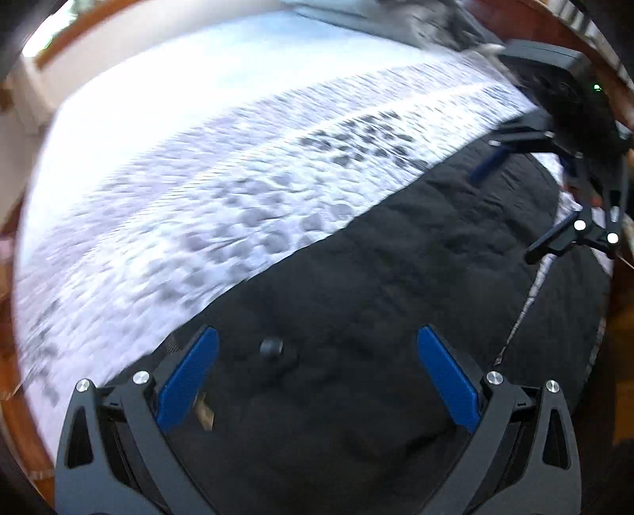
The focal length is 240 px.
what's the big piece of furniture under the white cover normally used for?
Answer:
Sleeping on
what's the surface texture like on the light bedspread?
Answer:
It has a puckered, quilted texture with grey and pale purple patterned bands.
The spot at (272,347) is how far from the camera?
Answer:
16.8 cm
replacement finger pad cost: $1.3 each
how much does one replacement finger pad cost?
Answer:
One replacement finger pad costs $1.3.
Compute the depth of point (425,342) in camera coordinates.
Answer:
10.2 cm
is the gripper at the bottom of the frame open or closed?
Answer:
The gripper is open, with a wide gap between its fingers.
